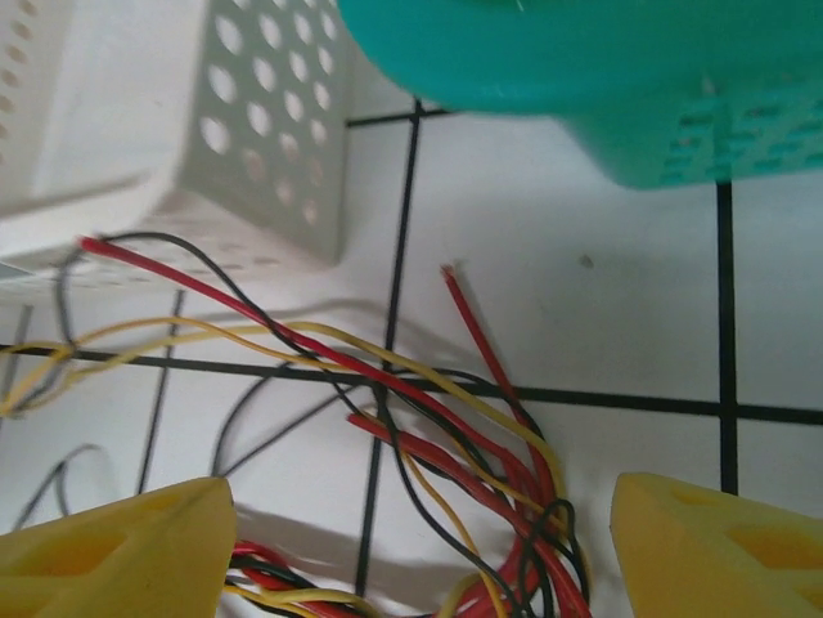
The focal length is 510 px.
Suppose a toy car drives from the white basket near (184, 119) straight to the photo's left side. Does it have to cross the middle of the photo?
a) yes
b) no
Answer: b)
Which side of the white basket near (184, 119) would you tap to send it away from the middle of the picture, left or right?
a) left
b) right
Answer: b)
